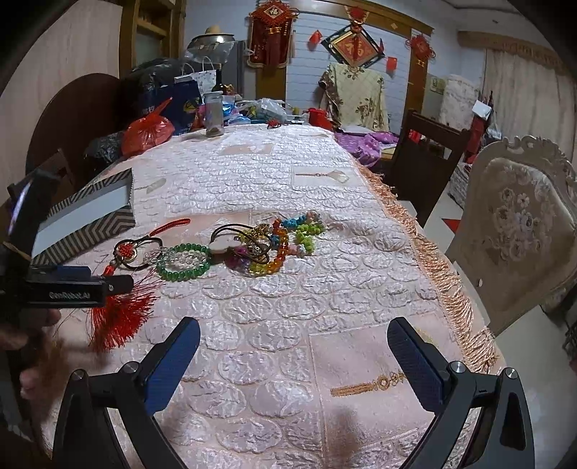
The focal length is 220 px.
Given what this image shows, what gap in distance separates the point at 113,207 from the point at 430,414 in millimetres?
544

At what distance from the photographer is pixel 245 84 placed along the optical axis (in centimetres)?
230.1

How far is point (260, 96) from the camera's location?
2432 mm

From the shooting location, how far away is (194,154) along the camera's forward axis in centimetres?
55.9

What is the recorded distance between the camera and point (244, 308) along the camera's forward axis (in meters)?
0.186

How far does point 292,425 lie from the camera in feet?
0.348

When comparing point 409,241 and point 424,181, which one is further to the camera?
point 424,181

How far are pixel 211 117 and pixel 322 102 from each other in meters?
2.364

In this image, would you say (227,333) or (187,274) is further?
(187,274)

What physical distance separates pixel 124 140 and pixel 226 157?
0.504 m

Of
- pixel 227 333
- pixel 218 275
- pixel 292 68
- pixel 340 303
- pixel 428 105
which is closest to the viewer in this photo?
pixel 227 333

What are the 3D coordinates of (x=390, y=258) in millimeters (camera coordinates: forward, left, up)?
(242, -120, -27)

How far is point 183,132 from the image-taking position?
33.70 inches

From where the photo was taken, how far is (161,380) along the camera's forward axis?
6.0 centimetres

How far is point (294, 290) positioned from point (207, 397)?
124 mm

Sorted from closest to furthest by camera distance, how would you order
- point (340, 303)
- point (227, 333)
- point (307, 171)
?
point (227, 333) → point (340, 303) → point (307, 171)

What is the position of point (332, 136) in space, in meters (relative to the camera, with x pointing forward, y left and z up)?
(0.782, -0.165, 0.377)

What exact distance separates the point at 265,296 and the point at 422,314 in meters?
0.155

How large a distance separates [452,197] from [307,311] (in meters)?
3.027

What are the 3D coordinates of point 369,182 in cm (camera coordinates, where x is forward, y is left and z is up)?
(41.5, -16.0, 10.5)

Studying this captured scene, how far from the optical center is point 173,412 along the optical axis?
10.5cm

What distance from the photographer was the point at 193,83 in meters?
0.746

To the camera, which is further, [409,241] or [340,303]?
[409,241]
